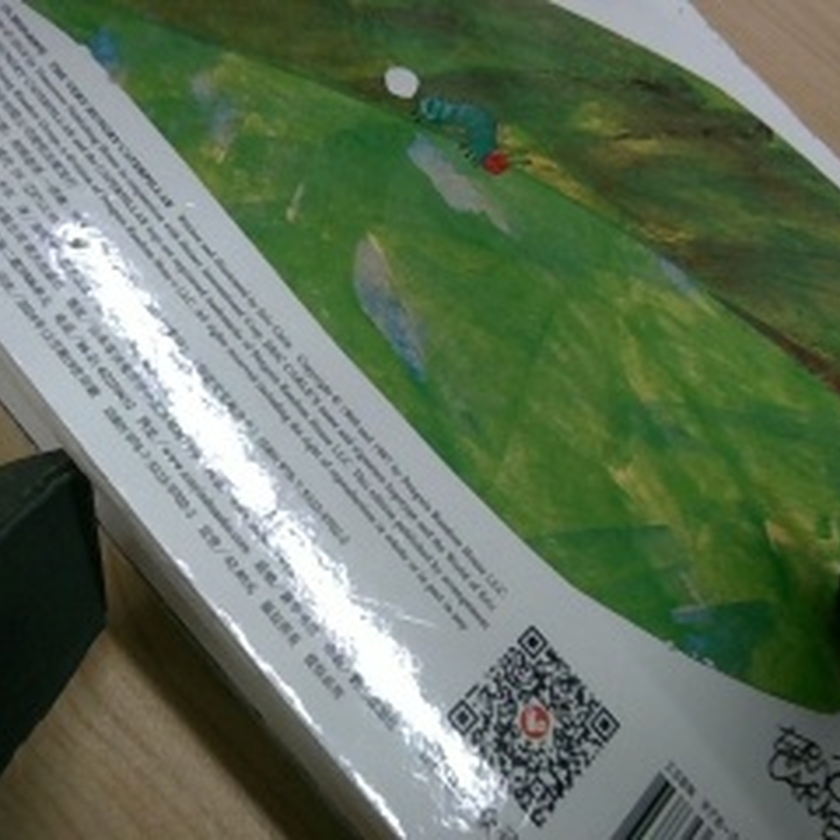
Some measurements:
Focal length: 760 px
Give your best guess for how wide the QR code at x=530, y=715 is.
1.2 cm.

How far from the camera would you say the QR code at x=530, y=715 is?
7.3 cm.

